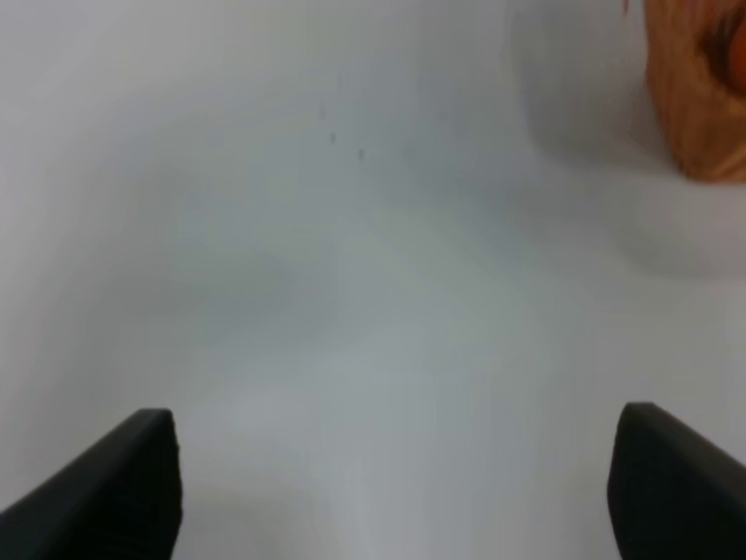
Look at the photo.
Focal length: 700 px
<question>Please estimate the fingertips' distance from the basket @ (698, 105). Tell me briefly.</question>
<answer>The gap between the jaw tips and the basket @ (698, 105) is about 37.2 cm.</answer>
